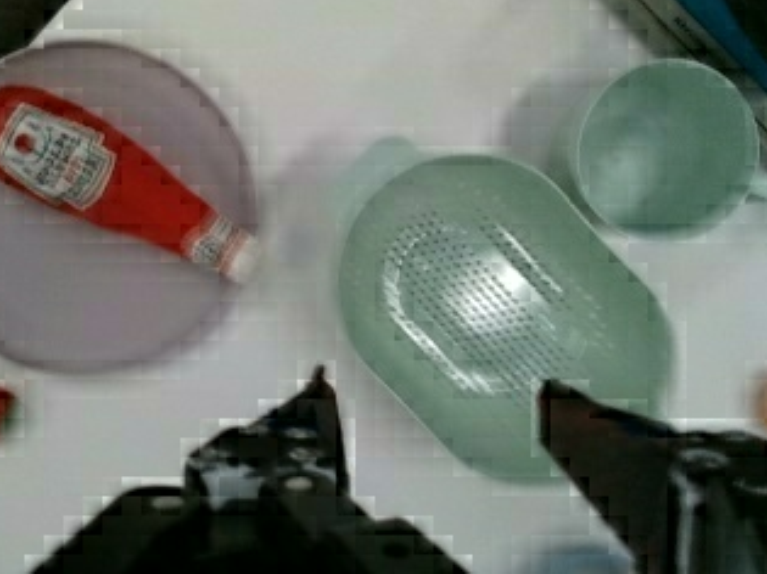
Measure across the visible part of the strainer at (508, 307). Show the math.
Actual span ≈ 17.5 cm
Edge pixels: (405, 401), (592, 232)
Apparent span = √((592 − 405)² + (401 − 232)²) = 252 px
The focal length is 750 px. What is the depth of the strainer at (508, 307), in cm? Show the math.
Distance from the camera = focal length × actual span ÷ apparent span = 750 × 17.5 ÷ 252 = 52.1 cm
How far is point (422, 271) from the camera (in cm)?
53.8
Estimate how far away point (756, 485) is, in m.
0.11
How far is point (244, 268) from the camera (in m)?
0.54
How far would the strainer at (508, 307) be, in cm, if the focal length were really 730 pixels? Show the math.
Distance from the camera = focal length × actual span ÷ apparent span = 730 × 17.5 ÷ 252 = 50.7 cm
